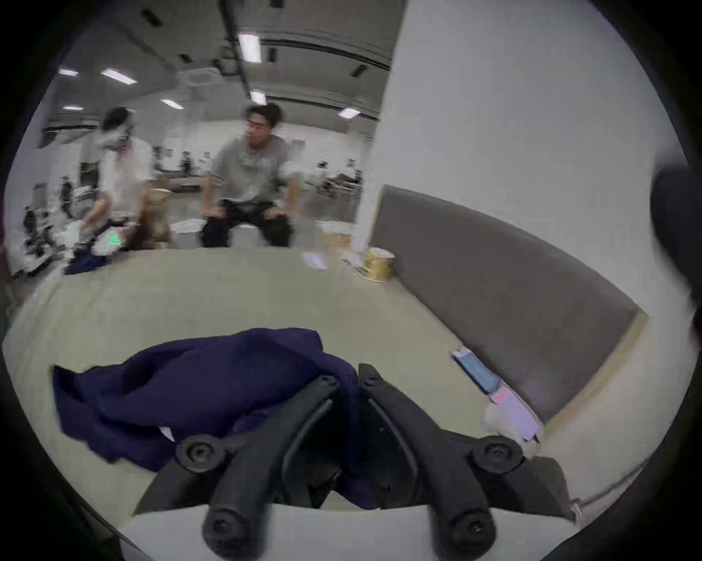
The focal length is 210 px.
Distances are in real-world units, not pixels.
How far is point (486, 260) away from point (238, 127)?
8136 millimetres

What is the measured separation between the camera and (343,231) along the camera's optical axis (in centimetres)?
316.6

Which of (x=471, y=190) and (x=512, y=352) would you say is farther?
(x=471, y=190)

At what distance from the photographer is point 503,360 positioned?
44.5 cm

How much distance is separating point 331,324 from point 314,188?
6.655 meters

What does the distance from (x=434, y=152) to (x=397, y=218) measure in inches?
14.01

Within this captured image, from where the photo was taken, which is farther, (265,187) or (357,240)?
(357,240)

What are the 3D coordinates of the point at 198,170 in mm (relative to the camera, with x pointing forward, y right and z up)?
(5327, -5397, 3927)

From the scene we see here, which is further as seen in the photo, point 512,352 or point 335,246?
point 335,246

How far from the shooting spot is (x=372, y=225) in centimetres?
106.6

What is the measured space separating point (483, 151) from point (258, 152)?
1225 millimetres

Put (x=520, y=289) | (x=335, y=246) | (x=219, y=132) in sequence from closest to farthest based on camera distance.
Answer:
1. (x=520, y=289)
2. (x=335, y=246)
3. (x=219, y=132)

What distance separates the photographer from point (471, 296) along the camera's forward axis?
554 mm

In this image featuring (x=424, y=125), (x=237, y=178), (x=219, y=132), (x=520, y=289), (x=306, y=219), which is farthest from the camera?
(x=219, y=132)

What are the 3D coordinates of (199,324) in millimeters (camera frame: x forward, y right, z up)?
(428, -384, -109)

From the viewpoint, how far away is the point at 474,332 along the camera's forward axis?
1.785 ft

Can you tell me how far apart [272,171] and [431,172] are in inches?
38.02

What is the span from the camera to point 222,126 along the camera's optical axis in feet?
16.042

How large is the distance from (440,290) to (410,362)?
11.88 inches

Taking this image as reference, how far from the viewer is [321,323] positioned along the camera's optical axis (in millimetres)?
548

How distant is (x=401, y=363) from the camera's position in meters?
0.469

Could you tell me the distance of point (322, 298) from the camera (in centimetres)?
65.5

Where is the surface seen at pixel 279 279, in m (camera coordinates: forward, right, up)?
(0.698, -0.252, 0.005)
